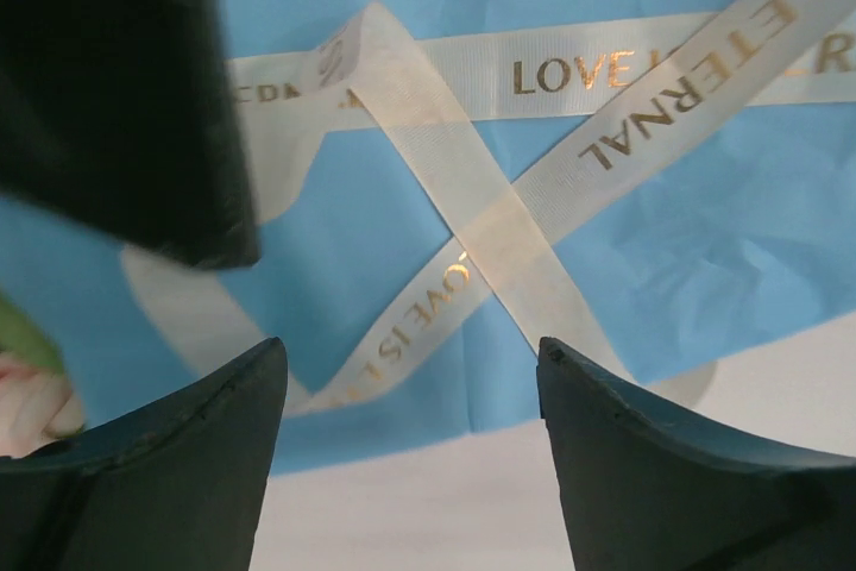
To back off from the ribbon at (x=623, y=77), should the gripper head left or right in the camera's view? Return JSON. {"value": "left"}
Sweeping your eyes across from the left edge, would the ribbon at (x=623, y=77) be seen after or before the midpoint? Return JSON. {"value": "after"}
